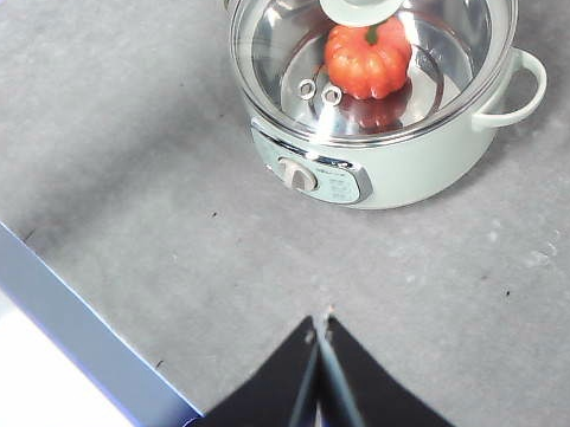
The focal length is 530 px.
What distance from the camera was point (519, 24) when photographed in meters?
0.577

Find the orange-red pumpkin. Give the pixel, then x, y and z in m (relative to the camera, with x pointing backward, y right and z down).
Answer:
[367,59], at (-0.473, 0.073, -0.136)

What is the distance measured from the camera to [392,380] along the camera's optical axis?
0.093 meters

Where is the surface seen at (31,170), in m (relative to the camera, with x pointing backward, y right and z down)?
(-0.642, -0.292, -0.049)

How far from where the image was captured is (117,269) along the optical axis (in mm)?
565

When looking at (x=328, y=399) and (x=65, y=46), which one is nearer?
(x=328, y=399)

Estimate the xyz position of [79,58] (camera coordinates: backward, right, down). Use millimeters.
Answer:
(-700, -257, -195)

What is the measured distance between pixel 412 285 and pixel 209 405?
0.709 feet

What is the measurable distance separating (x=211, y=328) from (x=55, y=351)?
15.7 centimetres

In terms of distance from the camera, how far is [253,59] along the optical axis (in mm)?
483

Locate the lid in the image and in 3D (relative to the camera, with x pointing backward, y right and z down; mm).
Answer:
(365,17), at (-424, 64, -155)

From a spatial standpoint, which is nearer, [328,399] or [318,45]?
[328,399]

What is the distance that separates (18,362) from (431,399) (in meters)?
0.397

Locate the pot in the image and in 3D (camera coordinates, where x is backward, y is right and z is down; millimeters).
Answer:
(405,176), at (-445, 102, -31)

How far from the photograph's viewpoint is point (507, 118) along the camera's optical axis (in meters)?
0.402

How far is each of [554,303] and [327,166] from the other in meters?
0.234

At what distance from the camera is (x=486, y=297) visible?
0.469 meters

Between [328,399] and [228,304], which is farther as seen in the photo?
[228,304]

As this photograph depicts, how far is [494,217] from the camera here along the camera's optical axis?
0.498 metres

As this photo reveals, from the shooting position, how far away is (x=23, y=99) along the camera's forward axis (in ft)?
2.266
